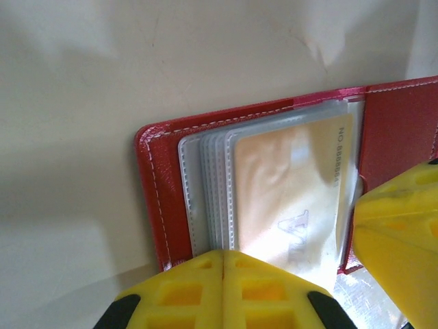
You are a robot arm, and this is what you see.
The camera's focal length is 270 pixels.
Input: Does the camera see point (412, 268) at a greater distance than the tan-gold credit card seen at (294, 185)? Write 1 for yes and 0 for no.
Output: 0
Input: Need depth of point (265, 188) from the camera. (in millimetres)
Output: 92 mm
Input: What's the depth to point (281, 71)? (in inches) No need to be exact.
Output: 4 in
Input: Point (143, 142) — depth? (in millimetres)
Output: 73 mm
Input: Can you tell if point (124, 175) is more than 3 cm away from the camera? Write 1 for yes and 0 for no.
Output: 1
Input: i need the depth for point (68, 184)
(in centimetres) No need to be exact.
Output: 7 cm
